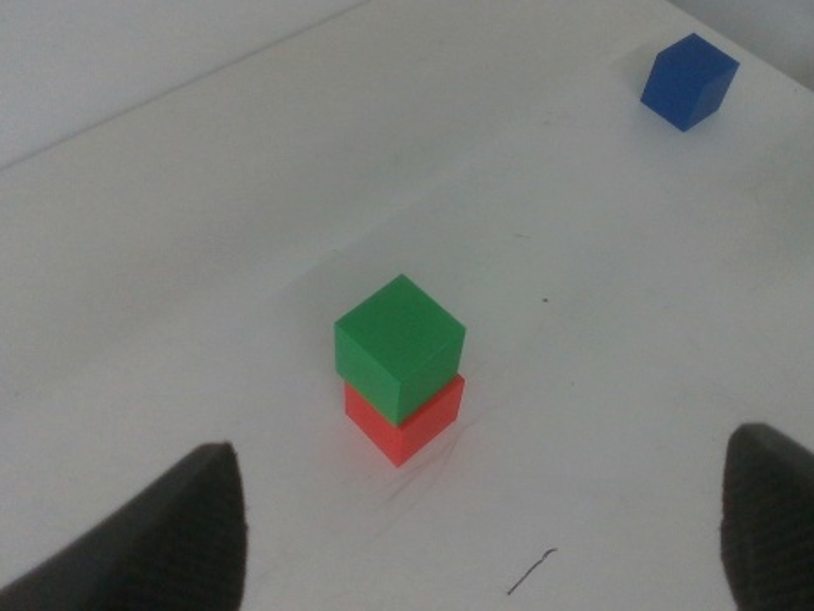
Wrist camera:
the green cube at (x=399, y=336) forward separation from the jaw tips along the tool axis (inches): 10.8
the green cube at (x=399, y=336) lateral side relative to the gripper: left
